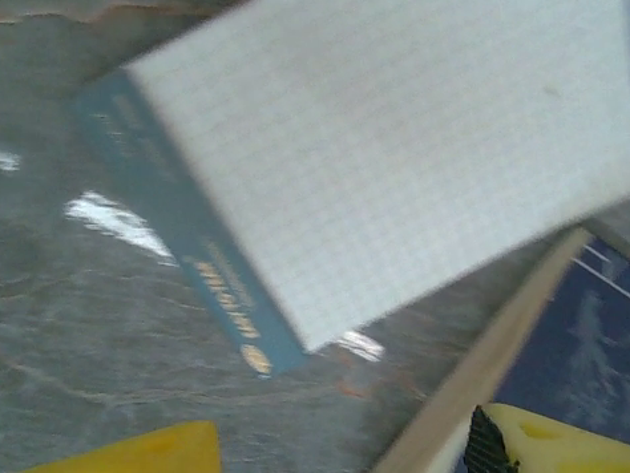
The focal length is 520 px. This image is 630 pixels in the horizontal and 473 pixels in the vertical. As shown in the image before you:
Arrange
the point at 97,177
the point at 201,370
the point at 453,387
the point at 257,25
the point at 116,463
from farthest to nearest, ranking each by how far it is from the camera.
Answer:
the point at 453,387, the point at 201,370, the point at 97,177, the point at 257,25, the point at 116,463

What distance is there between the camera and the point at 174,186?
125mm

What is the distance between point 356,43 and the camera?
0.12 meters

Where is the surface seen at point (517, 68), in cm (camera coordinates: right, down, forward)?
(5.0, -4.1, 12.6)

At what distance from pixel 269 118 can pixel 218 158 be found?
15mm

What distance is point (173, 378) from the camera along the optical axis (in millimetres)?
164

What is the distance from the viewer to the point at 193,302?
154 millimetres

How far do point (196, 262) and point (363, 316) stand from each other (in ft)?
0.17

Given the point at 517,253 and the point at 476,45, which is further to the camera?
the point at 517,253

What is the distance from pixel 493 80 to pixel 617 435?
149 mm

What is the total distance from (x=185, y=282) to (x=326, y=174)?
0.174 ft

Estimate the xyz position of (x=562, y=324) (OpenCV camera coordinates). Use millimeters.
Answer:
(82, 29, 169)

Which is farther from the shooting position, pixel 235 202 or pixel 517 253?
pixel 517 253

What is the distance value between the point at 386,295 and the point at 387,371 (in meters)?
0.04

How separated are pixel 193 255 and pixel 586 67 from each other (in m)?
0.11

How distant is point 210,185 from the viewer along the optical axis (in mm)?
126

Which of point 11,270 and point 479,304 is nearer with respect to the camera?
point 11,270

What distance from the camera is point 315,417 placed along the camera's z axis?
18.3cm

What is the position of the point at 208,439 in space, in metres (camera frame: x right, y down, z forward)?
(-0.018, 0.034, 0.088)

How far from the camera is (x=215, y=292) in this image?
5.45 inches

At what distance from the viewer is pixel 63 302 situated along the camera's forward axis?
14.7cm

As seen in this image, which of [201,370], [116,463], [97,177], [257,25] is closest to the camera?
[116,463]

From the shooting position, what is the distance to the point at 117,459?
75 millimetres
